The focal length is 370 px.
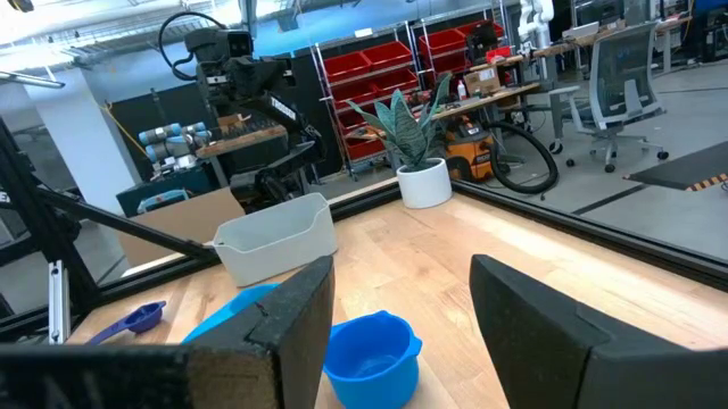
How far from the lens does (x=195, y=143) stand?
2.645 metres

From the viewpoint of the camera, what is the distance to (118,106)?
142.00 inches

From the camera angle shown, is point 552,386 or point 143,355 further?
point 552,386

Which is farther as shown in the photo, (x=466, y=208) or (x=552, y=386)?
(x=466, y=208)

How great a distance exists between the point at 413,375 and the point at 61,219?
68.1 cm

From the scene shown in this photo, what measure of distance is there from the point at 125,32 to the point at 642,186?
4.986 m

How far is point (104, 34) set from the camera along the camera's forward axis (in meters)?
3.873

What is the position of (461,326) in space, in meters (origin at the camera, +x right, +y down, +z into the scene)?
(0.094, 0.118, 0.364)

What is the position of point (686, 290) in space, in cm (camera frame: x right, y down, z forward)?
(28.6, 7.4, 32.6)

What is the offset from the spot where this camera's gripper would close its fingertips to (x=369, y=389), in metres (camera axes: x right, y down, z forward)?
(-0.008, 0.117, 0.164)

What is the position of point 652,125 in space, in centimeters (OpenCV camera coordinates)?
(282.9, -81.6, 360.3)

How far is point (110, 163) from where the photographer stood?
4.128 metres

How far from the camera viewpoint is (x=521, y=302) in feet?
0.251

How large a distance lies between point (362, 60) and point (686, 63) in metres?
5.023

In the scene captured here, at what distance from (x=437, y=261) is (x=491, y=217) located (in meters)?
0.145

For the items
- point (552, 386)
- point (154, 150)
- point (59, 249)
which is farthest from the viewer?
point (154, 150)

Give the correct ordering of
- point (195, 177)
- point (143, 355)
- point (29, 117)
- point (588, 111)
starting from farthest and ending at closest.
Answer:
1. point (29, 117)
2. point (588, 111)
3. point (195, 177)
4. point (143, 355)

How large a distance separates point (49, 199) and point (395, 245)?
590 mm

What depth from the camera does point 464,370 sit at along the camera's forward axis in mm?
309

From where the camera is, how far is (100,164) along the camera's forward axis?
4.115 m

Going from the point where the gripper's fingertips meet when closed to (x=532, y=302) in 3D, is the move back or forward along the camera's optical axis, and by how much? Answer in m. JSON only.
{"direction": "back", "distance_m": 0.035}

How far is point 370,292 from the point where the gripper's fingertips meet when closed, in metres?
0.371

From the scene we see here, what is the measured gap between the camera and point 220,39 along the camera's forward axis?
2.011ft

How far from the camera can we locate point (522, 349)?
0.077 meters

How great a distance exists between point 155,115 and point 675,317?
420.9 centimetres

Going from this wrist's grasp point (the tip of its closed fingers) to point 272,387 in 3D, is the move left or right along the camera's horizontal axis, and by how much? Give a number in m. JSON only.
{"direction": "left", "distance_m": 0.025}

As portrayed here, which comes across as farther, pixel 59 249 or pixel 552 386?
pixel 59 249
